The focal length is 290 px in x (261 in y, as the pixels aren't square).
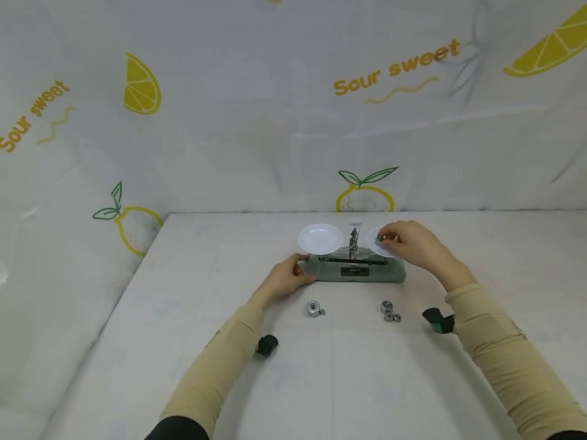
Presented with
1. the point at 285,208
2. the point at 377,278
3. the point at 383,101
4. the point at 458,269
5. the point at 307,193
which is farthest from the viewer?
the point at 285,208

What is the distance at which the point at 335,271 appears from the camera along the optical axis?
0.565 metres

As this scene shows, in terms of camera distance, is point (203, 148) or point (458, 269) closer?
point (458, 269)

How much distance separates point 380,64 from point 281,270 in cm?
39.3

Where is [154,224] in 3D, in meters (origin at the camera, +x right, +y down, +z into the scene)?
(-0.373, 0.013, 0.751)

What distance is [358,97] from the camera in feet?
1.453

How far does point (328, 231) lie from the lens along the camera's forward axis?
532 mm

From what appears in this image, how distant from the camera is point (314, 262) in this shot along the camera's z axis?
591 millimetres

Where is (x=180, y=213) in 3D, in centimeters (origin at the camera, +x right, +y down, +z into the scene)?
(-31.2, -2.0, 77.8)

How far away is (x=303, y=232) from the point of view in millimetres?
546

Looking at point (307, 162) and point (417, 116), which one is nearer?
point (417, 116)

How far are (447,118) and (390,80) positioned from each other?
125mm

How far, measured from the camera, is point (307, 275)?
567 mm

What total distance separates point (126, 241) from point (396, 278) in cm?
59.6

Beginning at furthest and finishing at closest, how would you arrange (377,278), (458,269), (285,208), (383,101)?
(285,208) → (377,278) → (383,101) → (458,269)

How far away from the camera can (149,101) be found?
18.84 inches

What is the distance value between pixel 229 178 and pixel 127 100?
0.245 metres

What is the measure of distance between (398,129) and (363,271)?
0.950ft

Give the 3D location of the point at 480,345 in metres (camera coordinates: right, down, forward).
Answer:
(0.229, 0.172, 0.360)

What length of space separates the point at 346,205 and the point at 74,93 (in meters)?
0.590

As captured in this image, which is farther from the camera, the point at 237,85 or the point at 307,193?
the point at 307,193

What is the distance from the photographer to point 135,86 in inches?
18.02

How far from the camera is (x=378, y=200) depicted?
66.3cm
